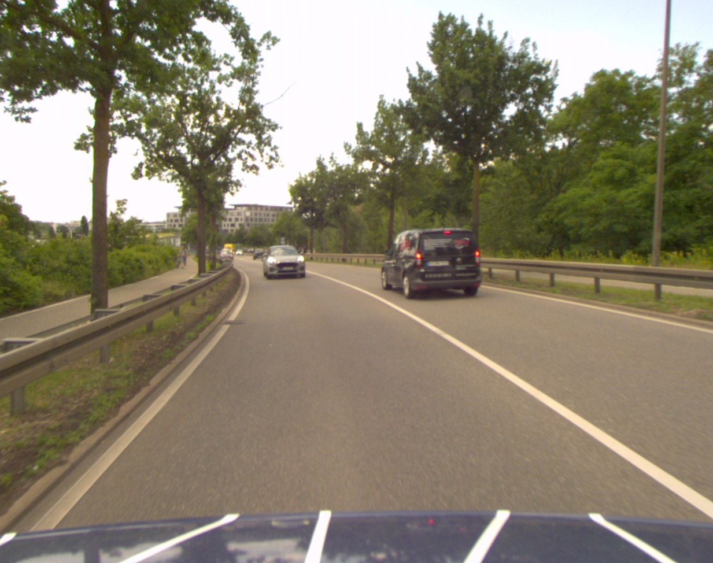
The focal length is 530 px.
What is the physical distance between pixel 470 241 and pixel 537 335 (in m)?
3.01

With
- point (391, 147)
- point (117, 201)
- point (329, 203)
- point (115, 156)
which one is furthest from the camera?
point (329, 203)

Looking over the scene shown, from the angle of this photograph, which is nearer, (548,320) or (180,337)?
(180,337)

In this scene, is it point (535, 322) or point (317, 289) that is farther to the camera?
point (317, 289)

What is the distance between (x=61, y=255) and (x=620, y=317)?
14377mm

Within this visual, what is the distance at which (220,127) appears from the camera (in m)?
20.2

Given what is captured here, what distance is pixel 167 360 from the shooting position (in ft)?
23.4

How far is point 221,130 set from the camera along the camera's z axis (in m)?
17.4

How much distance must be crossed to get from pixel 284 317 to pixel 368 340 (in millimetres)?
3245

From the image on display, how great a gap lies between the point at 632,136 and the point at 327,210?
96.4 ft

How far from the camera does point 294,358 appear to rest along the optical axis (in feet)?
25.2

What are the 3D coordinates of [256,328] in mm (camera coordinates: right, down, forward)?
(-2013, 918, 10376)

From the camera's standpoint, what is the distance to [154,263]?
26.2m

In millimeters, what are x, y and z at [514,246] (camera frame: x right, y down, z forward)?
(10416, -2393, 35770)

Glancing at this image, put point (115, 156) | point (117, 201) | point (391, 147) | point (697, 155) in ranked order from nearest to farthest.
point (115, 156)
point (697, 155)
point (391, 147)
point (117, 201)

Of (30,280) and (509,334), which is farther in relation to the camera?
(30,280)

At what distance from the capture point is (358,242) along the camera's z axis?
200ft

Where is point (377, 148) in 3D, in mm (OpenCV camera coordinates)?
(1204, -8104, 31541)

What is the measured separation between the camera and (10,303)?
35.7 ft

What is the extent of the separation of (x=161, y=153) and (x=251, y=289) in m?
5.78

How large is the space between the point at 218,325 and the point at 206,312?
156 centimetres

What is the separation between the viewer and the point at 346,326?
10569 millimetres

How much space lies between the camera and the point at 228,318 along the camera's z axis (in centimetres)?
1169
